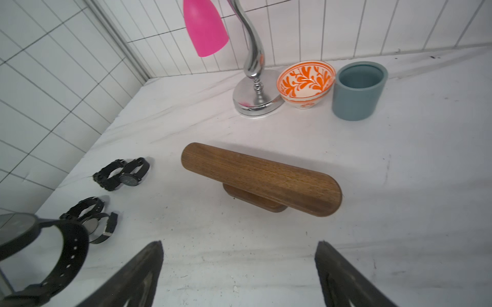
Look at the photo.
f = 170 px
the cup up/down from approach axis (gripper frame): 6.2 cm up
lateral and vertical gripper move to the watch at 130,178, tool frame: 26.2 cm left, then 14.6 cm down
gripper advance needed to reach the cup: 28.4 cm
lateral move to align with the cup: 22.5 cm right
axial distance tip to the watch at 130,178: 28.0 cm
